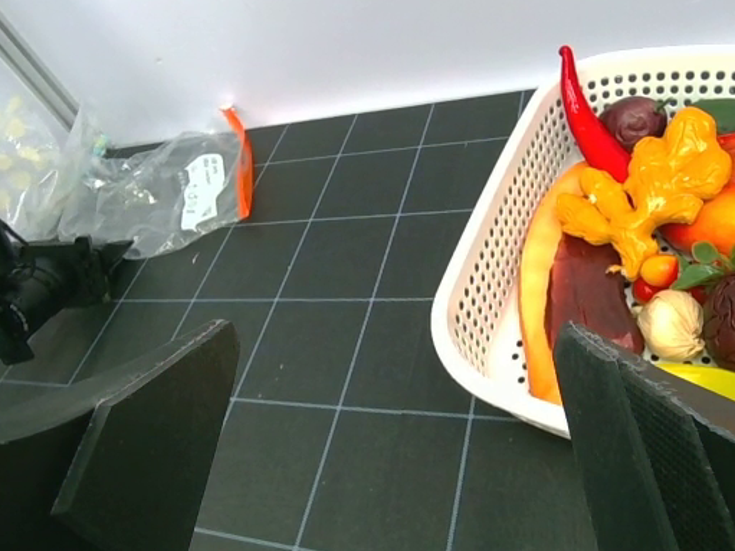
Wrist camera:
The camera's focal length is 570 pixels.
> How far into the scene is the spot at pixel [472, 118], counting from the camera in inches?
25.1 inches.
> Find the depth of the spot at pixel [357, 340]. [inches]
19.4 inches.
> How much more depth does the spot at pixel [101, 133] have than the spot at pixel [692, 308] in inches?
22.3 inches.
